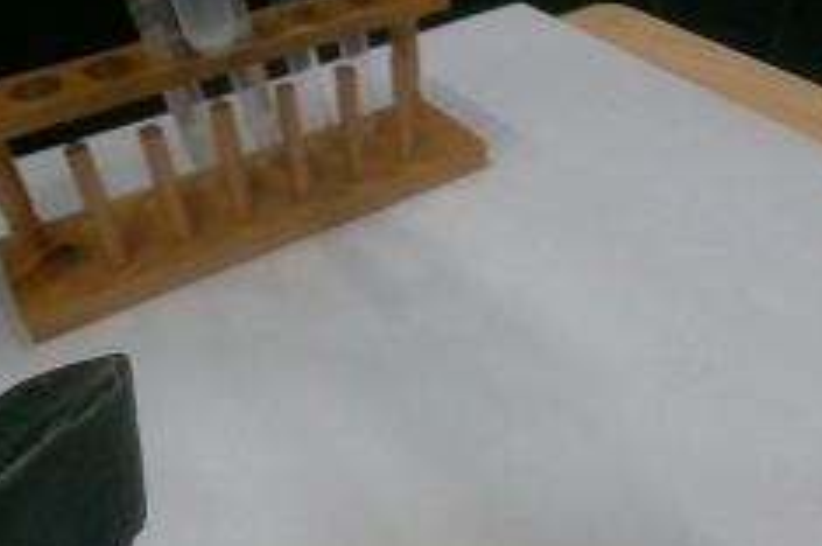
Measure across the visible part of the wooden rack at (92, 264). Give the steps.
Actual span: about 20.1 cm
Edges: (4, 215), (418, 96)
Span in the image = sqrt((418 - 4)^2 + (215 - 96)^2) = 431 px
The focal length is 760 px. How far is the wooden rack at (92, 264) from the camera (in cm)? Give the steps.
Distance = focal length * actual span / span in the image = 760 * 20.1 / 431 = 35.4 cm
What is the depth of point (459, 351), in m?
0.314
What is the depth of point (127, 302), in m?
0.338
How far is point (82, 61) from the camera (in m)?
0.328
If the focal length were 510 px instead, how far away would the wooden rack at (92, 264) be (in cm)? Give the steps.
Distance = focal length * actual span / span in the image = 510 * 20.1 / 431 = 23.8 cm
